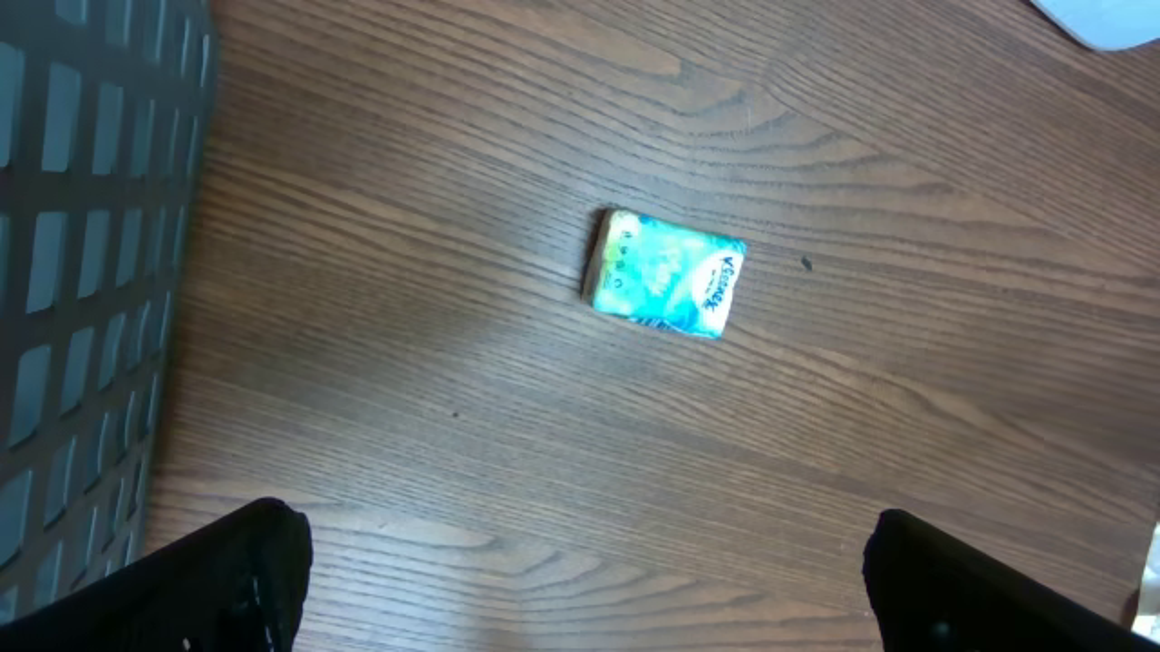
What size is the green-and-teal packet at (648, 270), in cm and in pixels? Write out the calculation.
Physical span ≈ 7.5 cm
Opposite edges: (593, 256), (732, 293)
Span in the image = sqrt((732 - 593)^2 + (293 - 256)^2) = 144 px
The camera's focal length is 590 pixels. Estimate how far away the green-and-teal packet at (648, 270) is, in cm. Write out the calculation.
Depth = focal length * physical span / span in the image = 590 * 7.5 / 144 = 30.7 cm
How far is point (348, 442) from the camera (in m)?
0.315
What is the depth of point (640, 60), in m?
0.306
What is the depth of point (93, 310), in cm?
18.5
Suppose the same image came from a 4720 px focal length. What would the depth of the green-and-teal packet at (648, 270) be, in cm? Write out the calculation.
Depth = focal length * physical span / span in the image = 4720 * 7.5 / 144 = 245.8 cm
